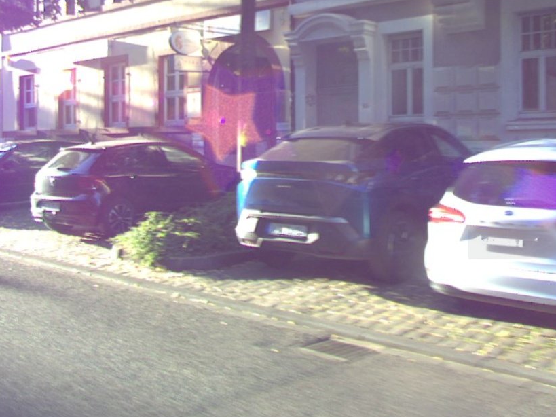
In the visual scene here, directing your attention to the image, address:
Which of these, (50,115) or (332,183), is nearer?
(332,183)

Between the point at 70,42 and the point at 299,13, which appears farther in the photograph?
the point at 70,42

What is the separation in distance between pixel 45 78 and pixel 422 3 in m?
14.7

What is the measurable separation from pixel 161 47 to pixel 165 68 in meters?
0.57

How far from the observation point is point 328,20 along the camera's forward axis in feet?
46.0

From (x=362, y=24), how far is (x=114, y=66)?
9479mm

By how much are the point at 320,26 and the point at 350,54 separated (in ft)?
3.18

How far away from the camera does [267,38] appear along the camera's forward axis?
15.8m

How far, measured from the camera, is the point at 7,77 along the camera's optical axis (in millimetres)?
24863

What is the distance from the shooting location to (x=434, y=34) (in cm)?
1283

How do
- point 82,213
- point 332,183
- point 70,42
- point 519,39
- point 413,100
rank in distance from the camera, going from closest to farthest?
point 332,183 → point 82,213 → point 519,39 → point 413,100 → point 70,42

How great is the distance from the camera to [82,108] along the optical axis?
2145cm

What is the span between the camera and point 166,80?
1885 centimetres

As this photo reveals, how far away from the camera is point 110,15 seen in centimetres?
2018

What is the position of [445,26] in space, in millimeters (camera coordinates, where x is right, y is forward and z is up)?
(3147, 12385, 3306)

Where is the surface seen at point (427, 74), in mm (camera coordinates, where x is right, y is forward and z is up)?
(2916, 12979, 2545)

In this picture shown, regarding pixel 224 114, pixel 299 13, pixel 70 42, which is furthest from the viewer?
pixel 70 42

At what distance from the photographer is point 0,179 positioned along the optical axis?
46.0 ft

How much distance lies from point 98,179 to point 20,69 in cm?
1615

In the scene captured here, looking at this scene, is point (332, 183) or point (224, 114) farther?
point (224, 114)

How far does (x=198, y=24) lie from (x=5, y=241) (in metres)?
8.62

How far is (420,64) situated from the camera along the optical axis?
13.3 metres

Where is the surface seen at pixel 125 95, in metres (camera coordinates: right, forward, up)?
(-4.83, 21.26, 3.48)
